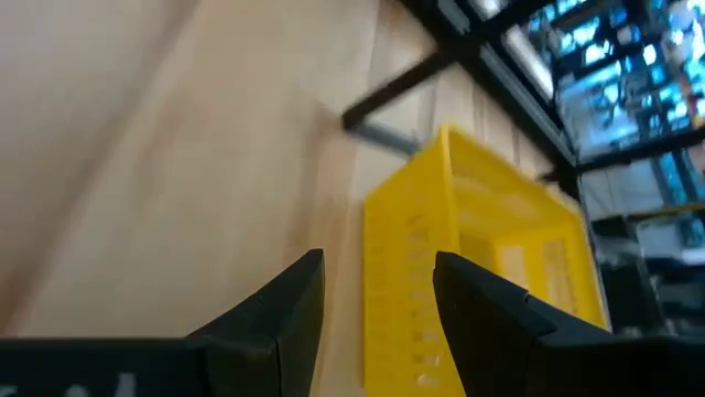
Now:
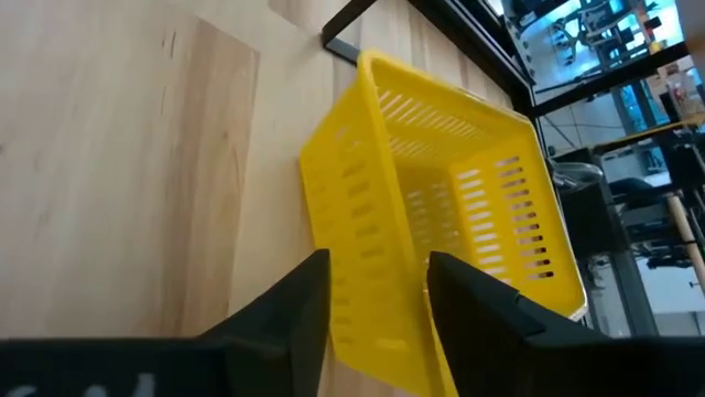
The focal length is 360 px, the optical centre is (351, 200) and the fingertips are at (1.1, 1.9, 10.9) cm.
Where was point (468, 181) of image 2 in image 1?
[513, 255]
